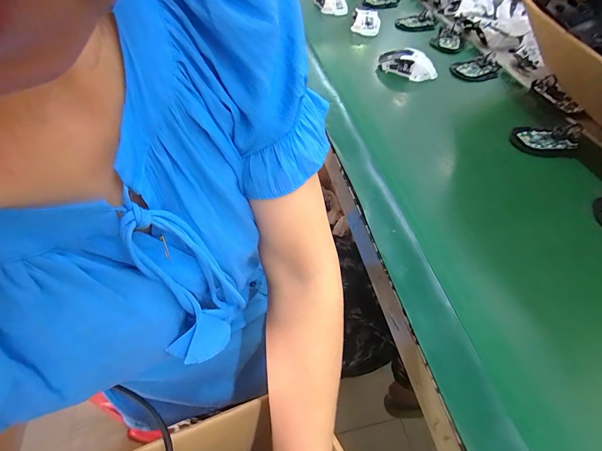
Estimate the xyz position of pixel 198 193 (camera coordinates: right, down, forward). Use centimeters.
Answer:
(-7.0, -2.1, 21.1)

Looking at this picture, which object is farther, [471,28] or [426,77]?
[471,28]

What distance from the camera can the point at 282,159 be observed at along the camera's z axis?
0.233 meters

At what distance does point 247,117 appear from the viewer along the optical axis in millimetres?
204

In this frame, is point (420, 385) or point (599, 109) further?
point (599, 109)

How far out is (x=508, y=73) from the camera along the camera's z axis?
0.663m

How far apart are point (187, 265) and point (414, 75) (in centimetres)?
59.2

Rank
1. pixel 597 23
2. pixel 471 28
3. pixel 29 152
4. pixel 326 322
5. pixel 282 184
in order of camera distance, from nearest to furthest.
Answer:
pixel 29 152 → pixel 282 184 → pixel 326 322 → pixel 597 23 → pixel 471 28

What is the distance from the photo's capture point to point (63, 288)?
158mm

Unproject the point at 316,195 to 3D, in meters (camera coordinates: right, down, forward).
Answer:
(0.014, -0.027, 0.279)

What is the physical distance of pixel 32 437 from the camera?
81.6 centimetres

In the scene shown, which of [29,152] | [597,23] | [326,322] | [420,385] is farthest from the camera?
[597,23]

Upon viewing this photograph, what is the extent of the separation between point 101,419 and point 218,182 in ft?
3.261

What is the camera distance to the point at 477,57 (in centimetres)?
67.2

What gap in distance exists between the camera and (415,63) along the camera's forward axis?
1.996ft

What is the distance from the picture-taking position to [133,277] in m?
0.185

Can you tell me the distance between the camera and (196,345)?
23.6 centimetres

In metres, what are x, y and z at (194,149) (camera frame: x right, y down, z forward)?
(-0.066, -0.047, 0.194)

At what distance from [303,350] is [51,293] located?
0.185 metres

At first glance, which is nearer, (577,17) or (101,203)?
(101,203)

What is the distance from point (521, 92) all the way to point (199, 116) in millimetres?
710

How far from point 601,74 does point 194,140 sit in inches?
22.71

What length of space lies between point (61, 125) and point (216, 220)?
0.106 metres
